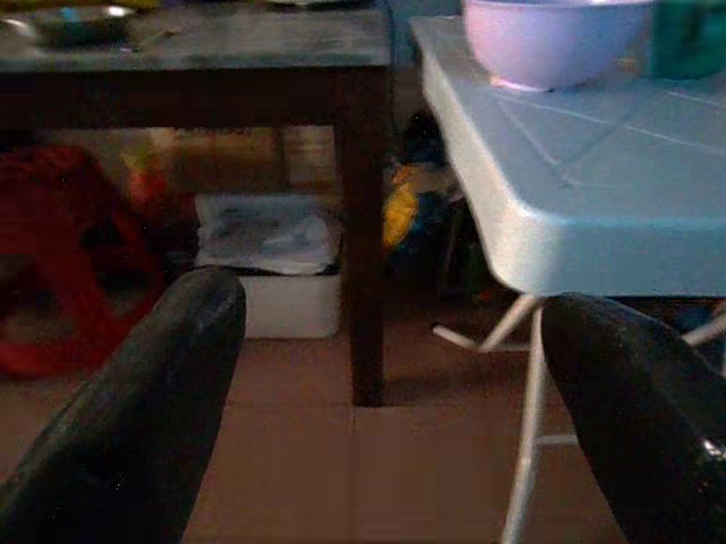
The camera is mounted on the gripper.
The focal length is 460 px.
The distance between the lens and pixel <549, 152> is 26.3 cm.
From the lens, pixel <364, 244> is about 72.7 cm away.
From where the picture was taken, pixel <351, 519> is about 79.0 cm away.
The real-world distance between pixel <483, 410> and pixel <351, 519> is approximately 34.1 cm.
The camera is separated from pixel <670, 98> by 35.1 cm.
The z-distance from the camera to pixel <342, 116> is 59.1 cm.
